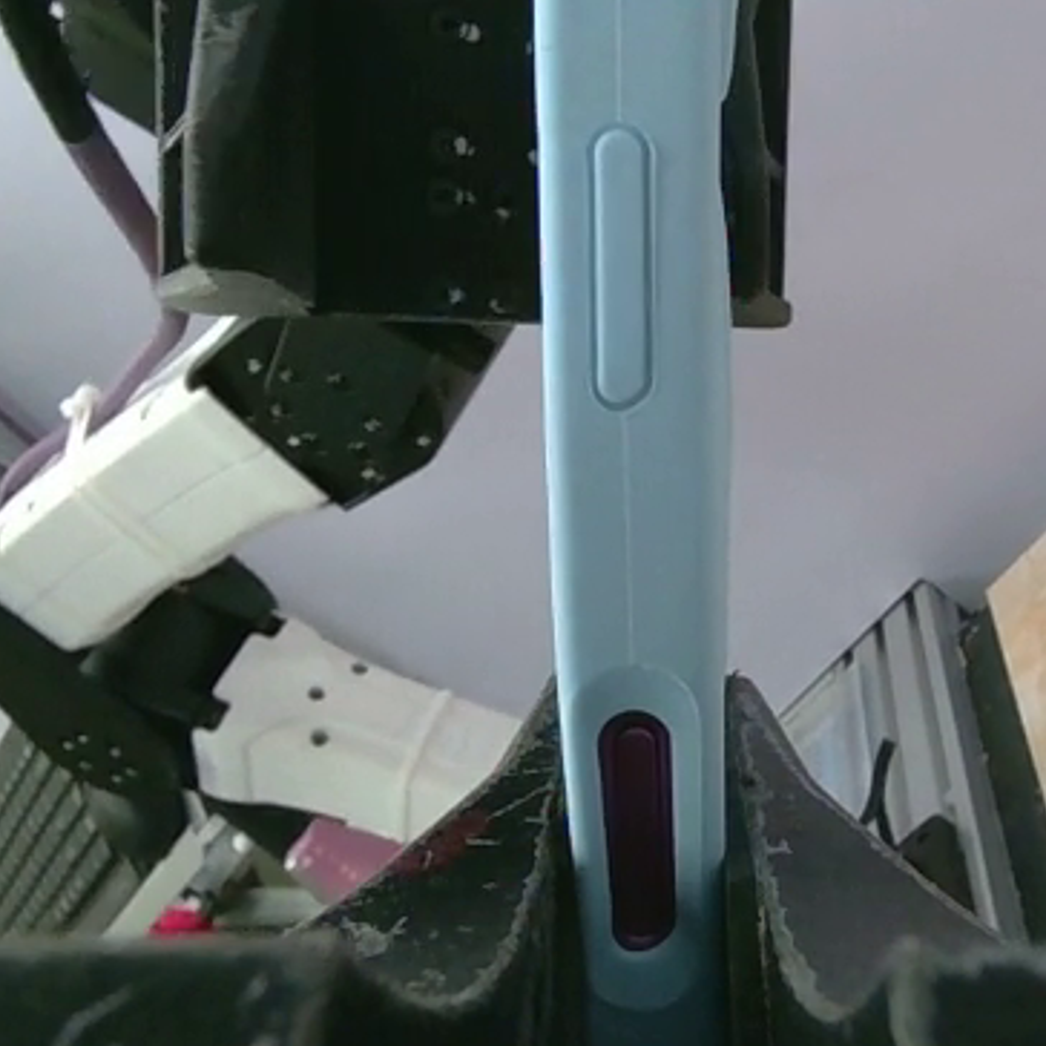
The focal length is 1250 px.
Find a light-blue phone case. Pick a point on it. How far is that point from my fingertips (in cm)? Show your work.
Where the fingertips would meet: at (668, 694), depth ≈ 14.9 cm
Light-blue phone case: at (633, 518), depth ≈ 8.5 cm
Ahead = object depth - fingertip depth = 8.5 - 14.9 = -6.4 cm
Right of the fingertips ≈ -0.1 cm
Down from the fingertips ≈ -2.1 cm
Total distance = sqrt(ahead^2 + right^2 + down^2) = sqrt((-6.4)^2 + (-0.1)^2 + (-2.1)^2) = 6.7 cm
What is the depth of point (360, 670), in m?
0.507
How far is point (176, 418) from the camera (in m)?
0.356
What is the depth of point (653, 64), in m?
0.078
